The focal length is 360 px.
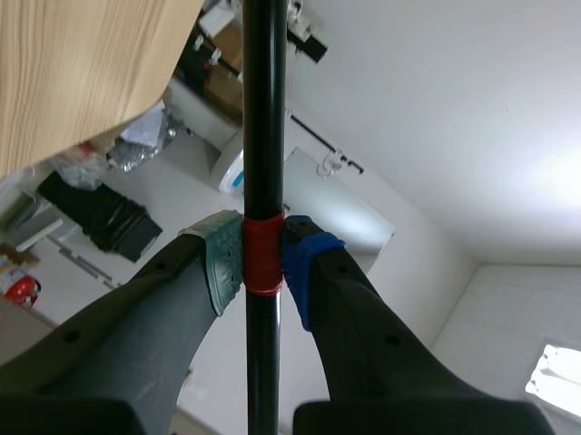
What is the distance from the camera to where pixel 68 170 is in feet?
5.756

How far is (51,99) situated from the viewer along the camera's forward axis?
0.293 m

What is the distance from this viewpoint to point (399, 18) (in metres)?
1.403

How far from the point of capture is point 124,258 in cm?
223.6

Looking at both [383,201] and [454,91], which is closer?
[454,91]

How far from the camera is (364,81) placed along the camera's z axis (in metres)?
1.838

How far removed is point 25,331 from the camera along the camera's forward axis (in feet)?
7.472

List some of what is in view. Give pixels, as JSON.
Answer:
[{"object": "rod", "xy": [264, 109]}]

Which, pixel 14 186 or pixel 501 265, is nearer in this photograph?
pixel 14 186

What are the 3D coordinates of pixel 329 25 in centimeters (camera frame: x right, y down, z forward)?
(16.0, -89.8, 166.6)

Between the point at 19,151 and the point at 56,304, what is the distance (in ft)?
7.901

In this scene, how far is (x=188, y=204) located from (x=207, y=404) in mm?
1328

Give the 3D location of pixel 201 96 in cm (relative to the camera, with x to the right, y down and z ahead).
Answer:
(-58.9, -74.6, 221.4)

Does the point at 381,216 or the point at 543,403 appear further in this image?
the point at 381,216

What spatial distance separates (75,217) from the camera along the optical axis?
192.4 centimetres

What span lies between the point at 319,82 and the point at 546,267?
5.926 feet

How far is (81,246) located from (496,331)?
2.628 m

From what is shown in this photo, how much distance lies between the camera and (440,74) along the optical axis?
1508mm
